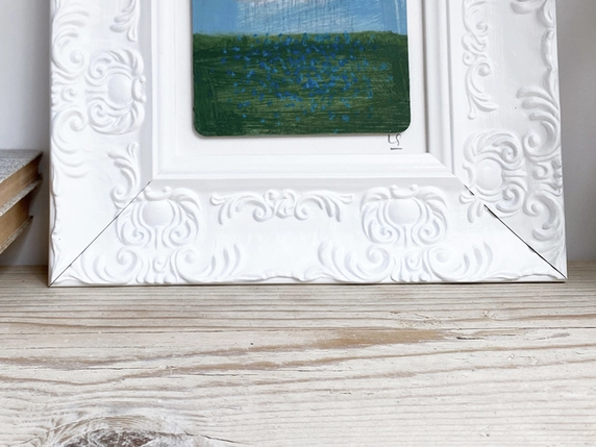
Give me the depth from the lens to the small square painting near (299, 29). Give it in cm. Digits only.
35.5
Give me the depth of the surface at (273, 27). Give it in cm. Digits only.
35.5
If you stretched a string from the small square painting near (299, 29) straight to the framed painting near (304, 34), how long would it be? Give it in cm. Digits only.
0.3
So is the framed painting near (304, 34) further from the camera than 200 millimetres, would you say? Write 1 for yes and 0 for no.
1
